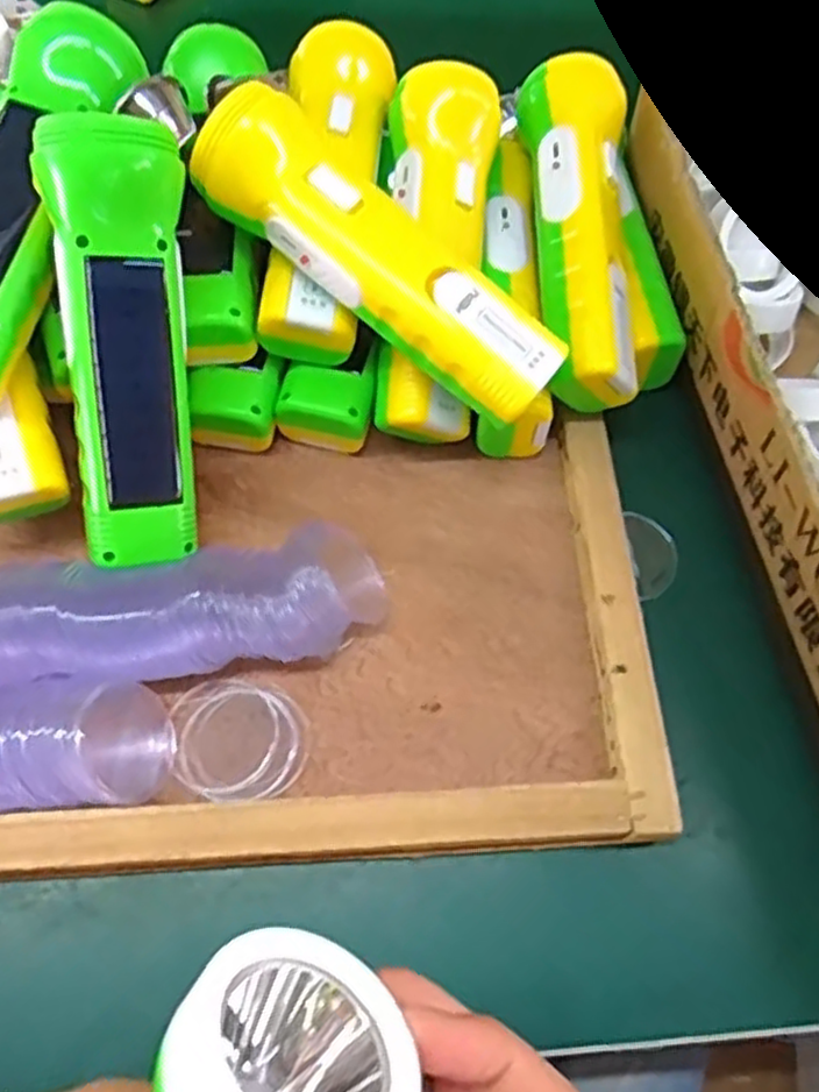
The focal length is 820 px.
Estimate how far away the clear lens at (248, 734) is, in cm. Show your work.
Edge pixels: (175, 741), (308, 741)
Physical size ≈ 5.2 cm
Apparent size = 308 − 175 = 133 px
Distance = focal length × physical size / apparent size = 820 × 5.2 / 133 = 32.1 cm
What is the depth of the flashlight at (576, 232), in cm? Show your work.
Edge pixels: (571, 52), (588, 414)
Physical size ≈ 16.9 cm
Apparent size = √((588 − 571)² + (414 − 52)²) = 362 px
Distance = focal length × physical size / apparent size = 820 × 16.9 / 362 = 38.3 cm
